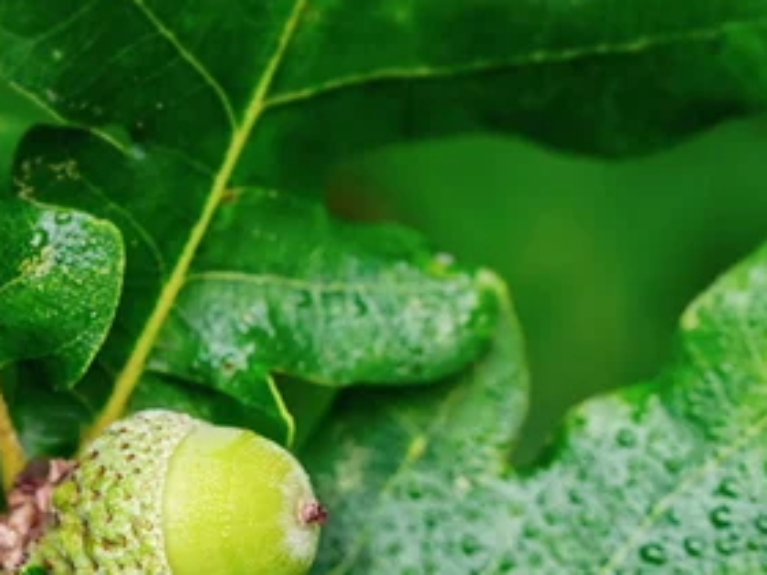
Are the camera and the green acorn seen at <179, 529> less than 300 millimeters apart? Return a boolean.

True

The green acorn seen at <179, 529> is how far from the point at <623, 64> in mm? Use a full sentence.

A string stretched from the point at <623, 64> to the green acorn seen at <179, 529> would measure 48 millimeters.

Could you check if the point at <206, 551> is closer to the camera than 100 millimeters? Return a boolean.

False

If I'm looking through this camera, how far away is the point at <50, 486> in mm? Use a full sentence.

From the viewpoint of this photo, the point at <50, 486> is 196 millimeters away.

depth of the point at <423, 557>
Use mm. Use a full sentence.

The distance between the lens and the point at <423, 557> is 206 millimeters.

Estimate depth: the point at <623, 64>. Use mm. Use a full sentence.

Seen from the camera, the point at <623, 64> lies at a depth of 193 millimeters.

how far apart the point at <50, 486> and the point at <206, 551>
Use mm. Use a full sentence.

The vector from the point at <50, 486> to the point at <206, 551> has a length of 18 millimeters.

